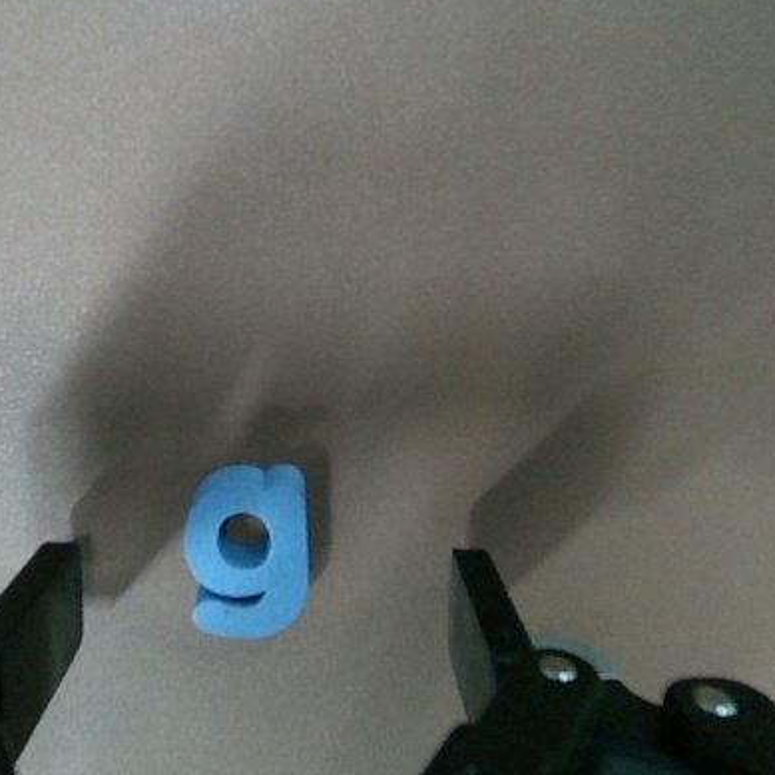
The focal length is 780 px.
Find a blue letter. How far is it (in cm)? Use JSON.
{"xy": [252, 596], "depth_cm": 15.0}
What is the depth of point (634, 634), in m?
0.158
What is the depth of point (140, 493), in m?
0.151
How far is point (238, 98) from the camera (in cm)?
13.4
